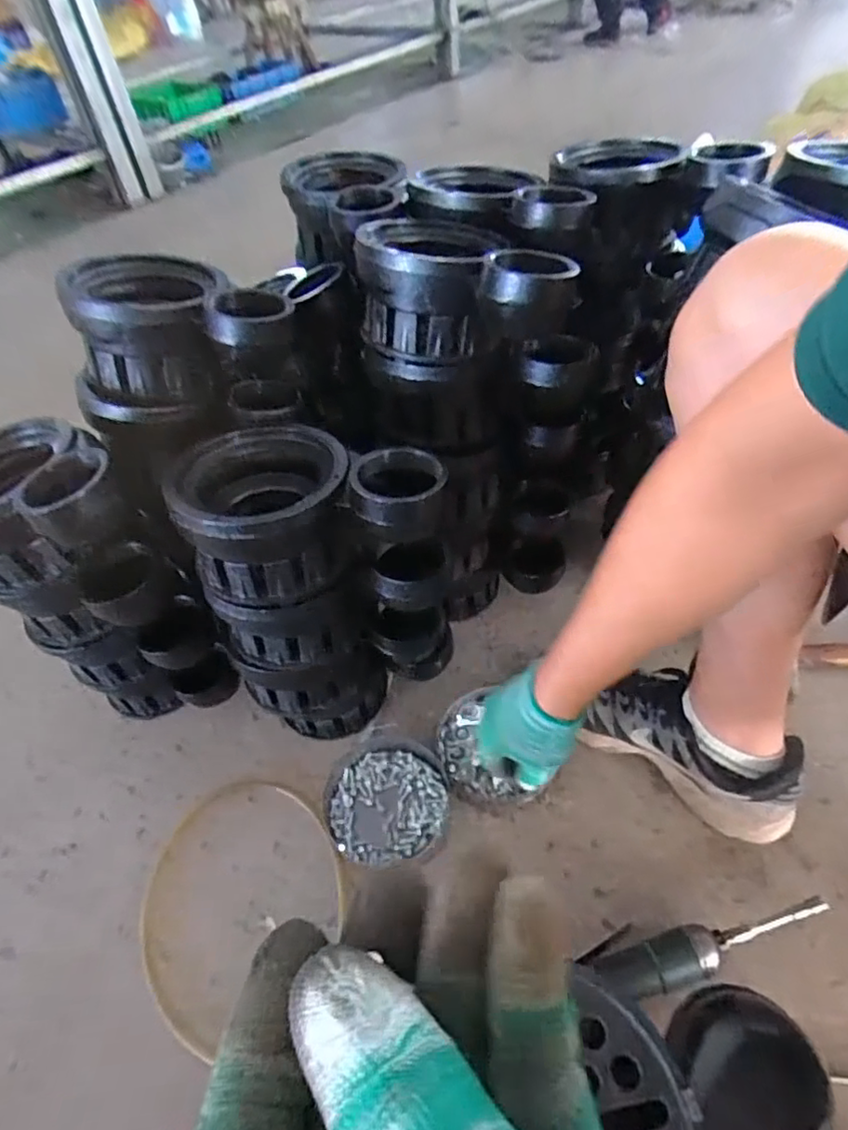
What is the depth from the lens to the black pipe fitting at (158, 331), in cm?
56.9
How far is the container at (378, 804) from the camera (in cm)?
64.4
